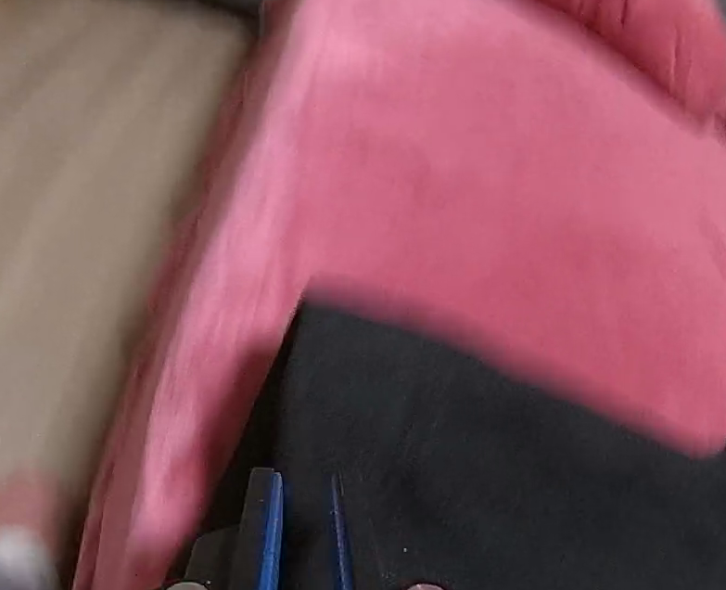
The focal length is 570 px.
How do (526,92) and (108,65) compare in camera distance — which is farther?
(108,65)

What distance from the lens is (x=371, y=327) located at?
20.0 centimetres

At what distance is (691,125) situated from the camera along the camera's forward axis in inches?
36.79

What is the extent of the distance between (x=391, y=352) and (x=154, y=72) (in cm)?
108.3

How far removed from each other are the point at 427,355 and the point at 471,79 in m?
0.397

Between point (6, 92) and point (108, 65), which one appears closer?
point (6, 92)

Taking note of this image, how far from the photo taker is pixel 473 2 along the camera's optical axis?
2.380 feet

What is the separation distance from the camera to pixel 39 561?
1.374 feet

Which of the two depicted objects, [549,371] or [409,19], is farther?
[409,19]

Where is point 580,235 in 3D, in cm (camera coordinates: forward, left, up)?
(41.6, -16.8, 4.7)

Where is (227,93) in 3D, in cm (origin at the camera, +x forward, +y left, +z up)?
(111.4, 27.3, 42.3)

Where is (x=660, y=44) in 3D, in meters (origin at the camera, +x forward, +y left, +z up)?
(0.895, -0.566, 0.472)

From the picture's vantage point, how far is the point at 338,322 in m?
0.194

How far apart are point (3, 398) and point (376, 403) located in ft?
1.871

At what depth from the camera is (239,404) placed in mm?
228

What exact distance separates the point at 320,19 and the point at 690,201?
1.547 ft

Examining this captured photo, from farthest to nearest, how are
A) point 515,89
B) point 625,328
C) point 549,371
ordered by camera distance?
1. point 515,89
2. point 625,328
3. point 549,371

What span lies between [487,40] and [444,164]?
0.326 metres

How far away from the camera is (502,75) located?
0.559 meters

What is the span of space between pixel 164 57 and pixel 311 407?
3.833ft

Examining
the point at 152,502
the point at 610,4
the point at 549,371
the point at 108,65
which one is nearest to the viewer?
the point at 152,502

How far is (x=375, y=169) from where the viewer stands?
0.358 metres

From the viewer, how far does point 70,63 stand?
98.5 cm
